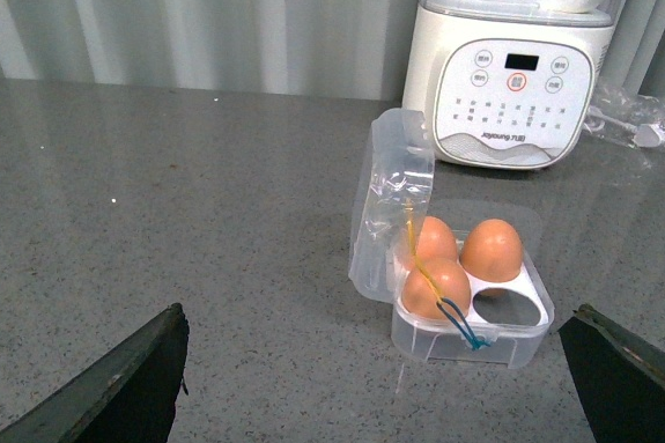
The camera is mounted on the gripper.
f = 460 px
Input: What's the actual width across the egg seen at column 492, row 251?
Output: I'd say 4 centimetres.
